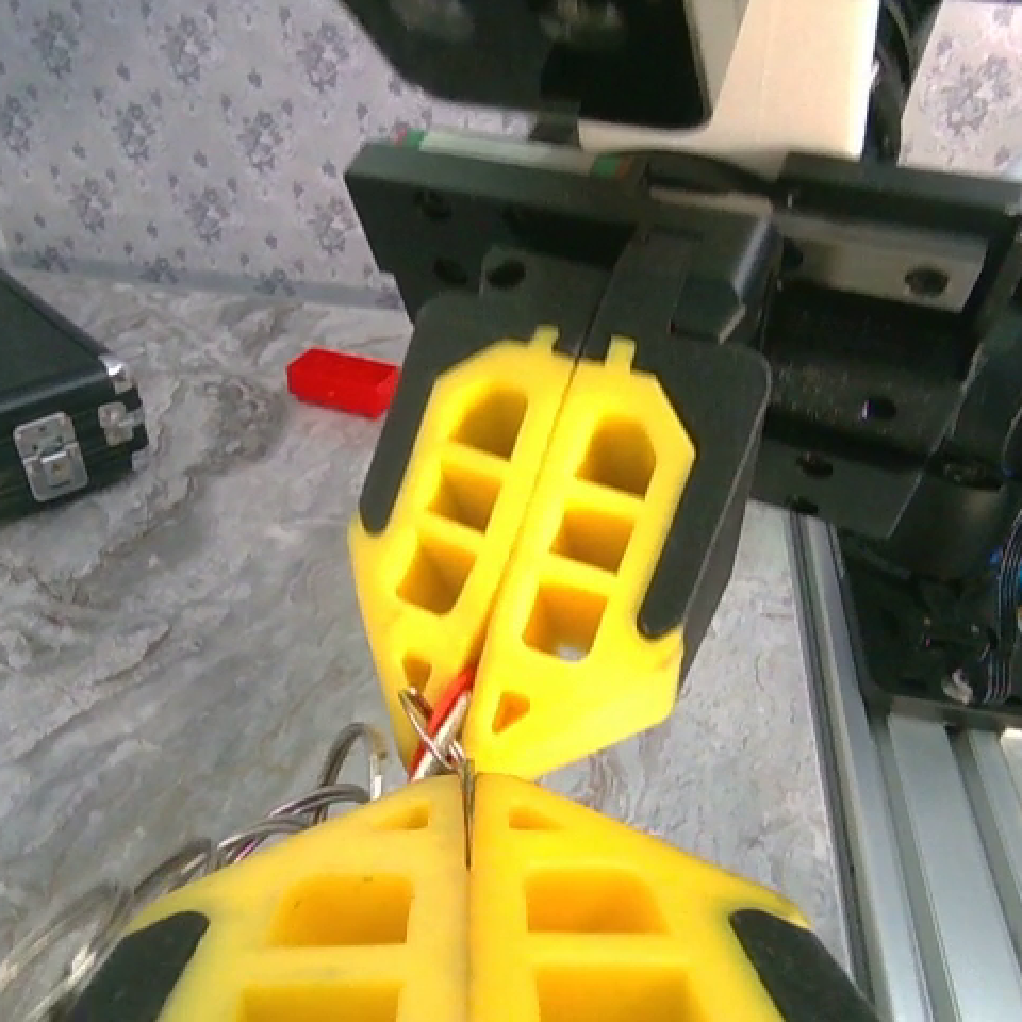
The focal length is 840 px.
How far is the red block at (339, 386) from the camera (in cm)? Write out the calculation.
Physical size ≈ 3.3 cm
Endpoints: (335, 407), (346, 357)
Size in the image = √((346 − 335)² + (407 − 357)²) = 51 px
Distance from the camera = focal length × physical size ÷ size in the image = 840 × 3.3 ÷ 51 = 54.4 cm
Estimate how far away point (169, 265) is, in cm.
76.9
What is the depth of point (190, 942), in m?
0.061
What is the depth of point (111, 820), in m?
0.287
